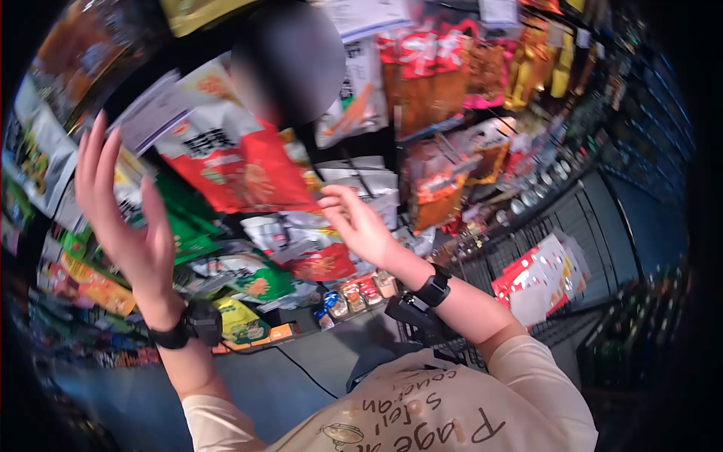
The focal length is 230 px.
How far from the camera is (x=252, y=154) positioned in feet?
0.773

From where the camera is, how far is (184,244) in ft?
1.008

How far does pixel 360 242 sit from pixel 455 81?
1.083 ft

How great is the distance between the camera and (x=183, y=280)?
19.87 inches

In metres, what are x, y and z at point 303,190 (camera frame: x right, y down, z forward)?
(-0.062, -0.033, 0.307)

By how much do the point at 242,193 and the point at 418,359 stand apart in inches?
18.20

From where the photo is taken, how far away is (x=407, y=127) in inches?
15.09

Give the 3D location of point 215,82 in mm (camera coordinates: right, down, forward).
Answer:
(-115, -113, 149)

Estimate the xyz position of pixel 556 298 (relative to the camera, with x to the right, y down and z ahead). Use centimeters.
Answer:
(68.1, 27.7, 49.5)

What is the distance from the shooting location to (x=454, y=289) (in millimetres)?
266

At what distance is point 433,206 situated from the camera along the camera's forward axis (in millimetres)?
564

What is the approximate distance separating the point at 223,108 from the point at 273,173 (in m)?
0.104

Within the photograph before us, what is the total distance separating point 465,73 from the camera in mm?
329

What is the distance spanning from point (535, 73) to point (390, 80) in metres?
0.381

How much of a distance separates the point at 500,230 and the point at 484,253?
0.167 meters

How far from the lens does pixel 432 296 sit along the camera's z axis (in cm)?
26.9

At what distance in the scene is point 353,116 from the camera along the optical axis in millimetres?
373
